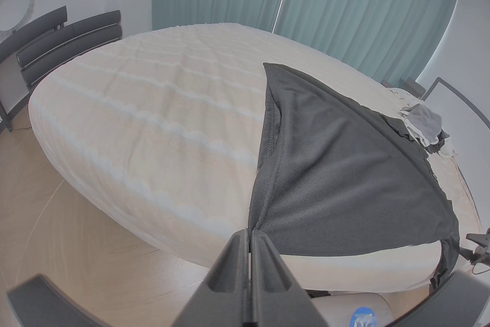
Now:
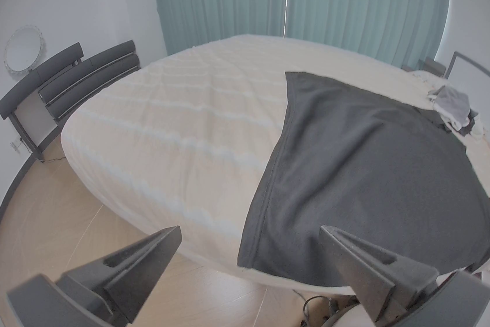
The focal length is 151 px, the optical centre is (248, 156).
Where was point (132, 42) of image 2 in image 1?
[118, 12]
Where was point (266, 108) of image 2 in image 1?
[229, 93]
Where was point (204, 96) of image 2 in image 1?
[171, 74]
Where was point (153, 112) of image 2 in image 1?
[118, 84]
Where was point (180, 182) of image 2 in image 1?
[126, 153]
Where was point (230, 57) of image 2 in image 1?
[210, 41]
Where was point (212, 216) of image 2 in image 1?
[151, 189]
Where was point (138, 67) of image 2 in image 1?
[119, 39]
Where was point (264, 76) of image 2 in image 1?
[237, 64]
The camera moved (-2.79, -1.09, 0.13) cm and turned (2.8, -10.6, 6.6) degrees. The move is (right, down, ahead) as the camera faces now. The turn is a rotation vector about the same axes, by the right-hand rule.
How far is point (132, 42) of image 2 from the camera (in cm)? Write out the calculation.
Same point in image 1: (118, 12)
Lens distortion: too large to triangulate
Depth ≈ 121.0 cm
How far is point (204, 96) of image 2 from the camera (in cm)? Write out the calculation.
Same point in image 1: (171, 74)
Lens distortion: too large to triangulate
Depth ≈ 26.8 cm
